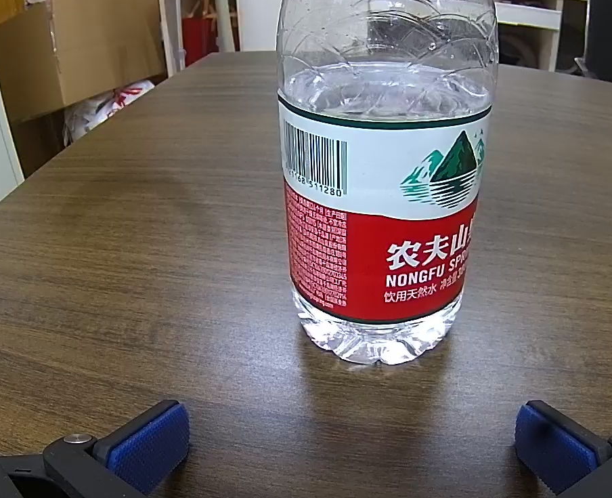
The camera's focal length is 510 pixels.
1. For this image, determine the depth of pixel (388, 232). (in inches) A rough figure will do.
5
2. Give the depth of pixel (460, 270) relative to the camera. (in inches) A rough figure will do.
6
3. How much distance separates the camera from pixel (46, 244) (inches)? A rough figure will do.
10
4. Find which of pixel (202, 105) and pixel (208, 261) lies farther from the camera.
pixel (202, 105)
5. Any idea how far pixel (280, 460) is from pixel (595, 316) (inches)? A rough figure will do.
5
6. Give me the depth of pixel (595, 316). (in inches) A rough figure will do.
7
